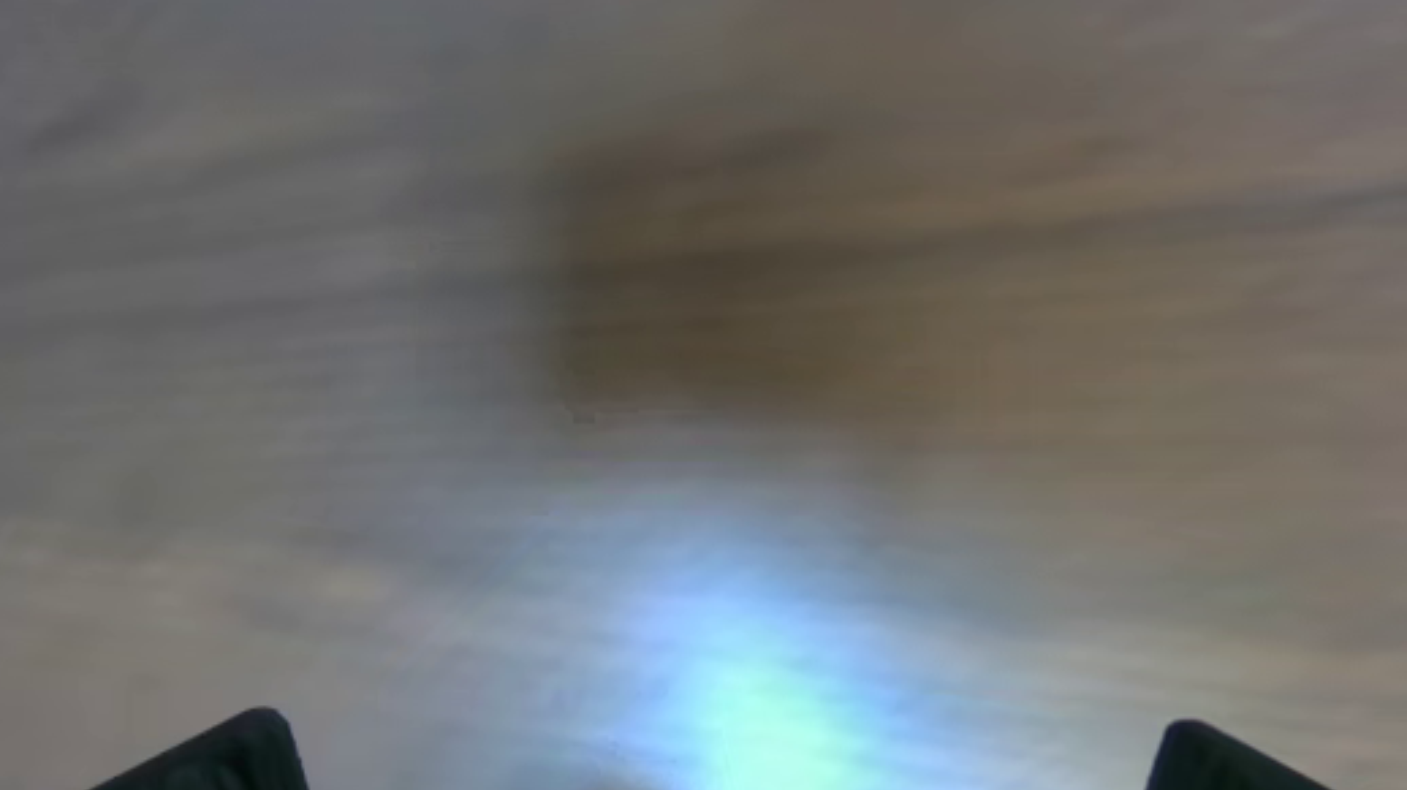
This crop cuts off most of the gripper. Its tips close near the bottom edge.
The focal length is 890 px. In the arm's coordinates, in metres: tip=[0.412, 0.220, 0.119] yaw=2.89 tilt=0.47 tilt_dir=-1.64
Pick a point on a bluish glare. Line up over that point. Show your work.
Bluish glare: pixel (751, 728)
Where the gripper would land: (770, 594)
Error right in the image ≈ -0.004 m
Error up in the image ≈ -0.036 m
Image right, in the arm's axes = (cos(yaw), sin(yaw)) = (cos(2.89), sin(2.89)) = (-0.969, 0.249)
Image up, in the arm's axes = (-sin(yaw), cos(yaw)) = (-0.249, -0.969)
Move = error right × image right + error up × image up = -0.004 × (-0.969, 0.249) + (-0.036) × (-0.249, -0.969) = (0.013, 0.034) m
New position = tip + move = (0.412, 0.220) + (0.013, 0.034) = (0.425, 0.254) m
Length of the move = √(0.013² + 0.034²) = 0.036 m
Lined up before the move (within 0.02 m)? 0.036 ≥ 0.02, so no
